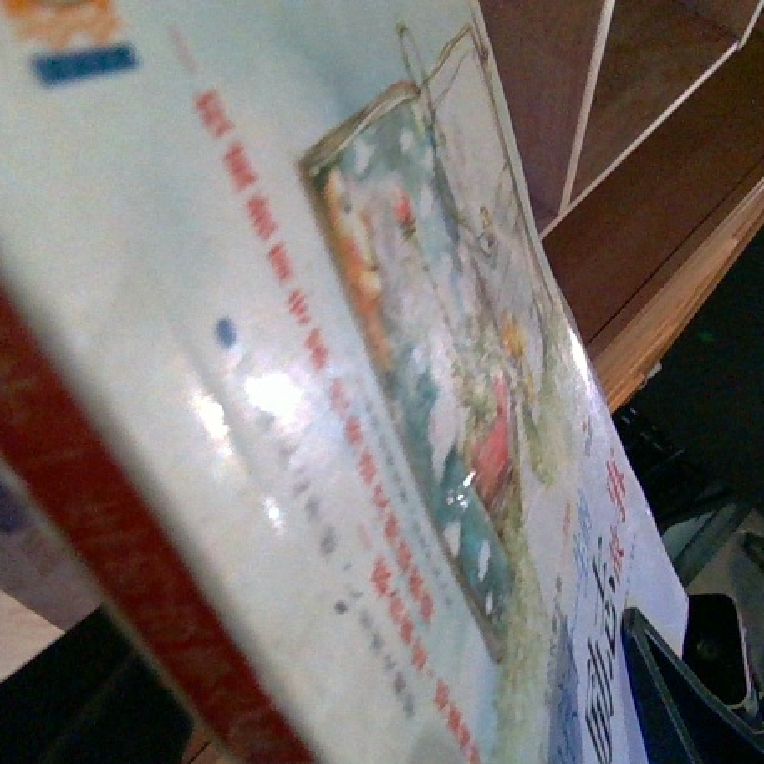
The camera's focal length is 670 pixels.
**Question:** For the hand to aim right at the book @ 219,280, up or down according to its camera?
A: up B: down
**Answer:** A

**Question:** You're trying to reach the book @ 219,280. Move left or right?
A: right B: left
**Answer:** B

